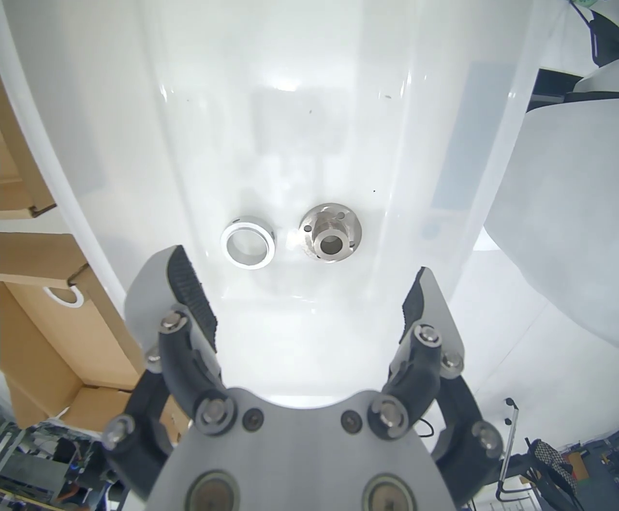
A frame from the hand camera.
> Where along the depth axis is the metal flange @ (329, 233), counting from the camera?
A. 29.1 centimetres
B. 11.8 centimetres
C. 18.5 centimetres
C. 18.5 centimetres
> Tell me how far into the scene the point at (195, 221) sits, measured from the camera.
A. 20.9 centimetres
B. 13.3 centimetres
A. 20.9 centimetres
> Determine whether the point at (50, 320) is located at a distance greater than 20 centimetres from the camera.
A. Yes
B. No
A. Yes
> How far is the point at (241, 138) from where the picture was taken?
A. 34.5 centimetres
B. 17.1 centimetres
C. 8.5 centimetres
B. 17.1 centimetres
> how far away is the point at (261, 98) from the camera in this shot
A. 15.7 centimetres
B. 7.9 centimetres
A. 15.7 centimetres
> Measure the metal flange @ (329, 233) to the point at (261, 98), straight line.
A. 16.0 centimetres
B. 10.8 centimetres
B. 10.8 centimetres
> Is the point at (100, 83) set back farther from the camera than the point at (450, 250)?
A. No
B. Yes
A. No
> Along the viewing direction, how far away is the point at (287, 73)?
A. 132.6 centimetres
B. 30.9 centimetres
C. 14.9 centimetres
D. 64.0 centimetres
C. 14.9 centimetres
